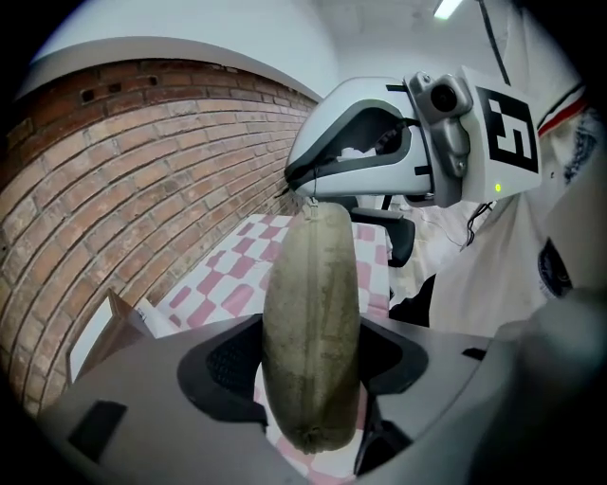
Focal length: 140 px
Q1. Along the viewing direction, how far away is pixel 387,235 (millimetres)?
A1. roughly 468mm

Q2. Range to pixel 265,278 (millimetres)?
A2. roughly 375mm

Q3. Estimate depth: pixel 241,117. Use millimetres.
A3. roughly 485mm

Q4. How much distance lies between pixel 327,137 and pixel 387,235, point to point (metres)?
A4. roughly 0.486m

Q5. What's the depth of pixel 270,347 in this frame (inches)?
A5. roughly 2.8in

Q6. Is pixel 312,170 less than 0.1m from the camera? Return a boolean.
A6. true

